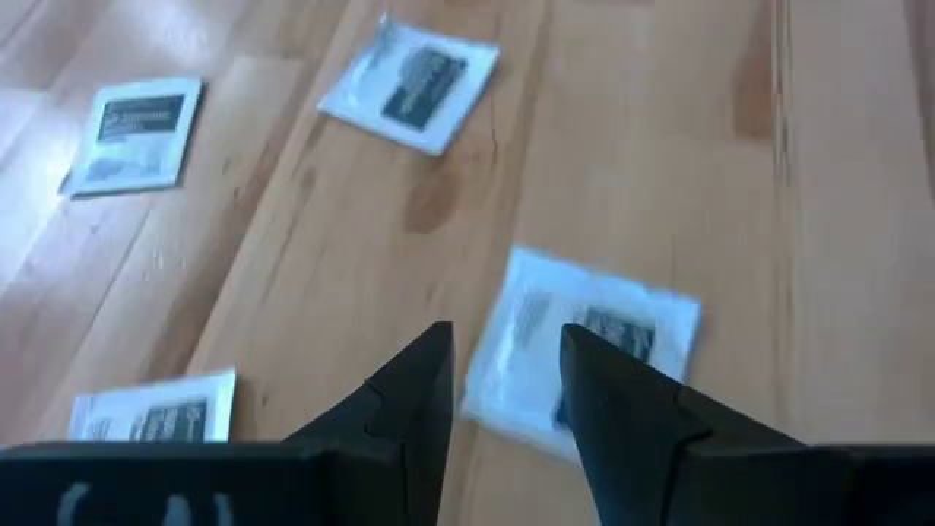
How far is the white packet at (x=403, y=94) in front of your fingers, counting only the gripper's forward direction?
Roughly 10.4 cm.
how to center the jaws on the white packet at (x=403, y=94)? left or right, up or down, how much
Left: 3.7 cm; up: 5.6 cm.
